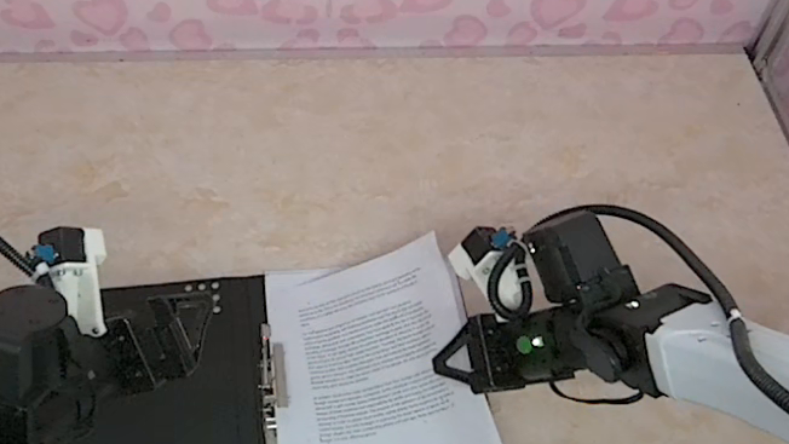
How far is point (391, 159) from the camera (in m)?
1.125
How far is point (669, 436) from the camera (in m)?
0.896
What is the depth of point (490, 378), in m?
0.780
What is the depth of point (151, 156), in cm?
113.3
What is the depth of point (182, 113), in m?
1.181
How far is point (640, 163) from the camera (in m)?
1.125
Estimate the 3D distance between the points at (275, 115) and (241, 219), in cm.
17.4
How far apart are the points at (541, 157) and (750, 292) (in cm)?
27.5
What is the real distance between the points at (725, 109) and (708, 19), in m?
0.136
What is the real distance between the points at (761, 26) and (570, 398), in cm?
71.9
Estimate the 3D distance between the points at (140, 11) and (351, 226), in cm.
41.6
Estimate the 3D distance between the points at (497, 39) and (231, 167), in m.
0.428
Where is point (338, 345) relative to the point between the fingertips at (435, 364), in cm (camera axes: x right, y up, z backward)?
-9.1, 0.3, -6.7
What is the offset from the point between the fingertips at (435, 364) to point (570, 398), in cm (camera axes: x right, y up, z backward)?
9.8, -0.1, 11.1
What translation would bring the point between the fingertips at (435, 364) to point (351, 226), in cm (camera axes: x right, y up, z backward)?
-7.0, 11.8, -16.4
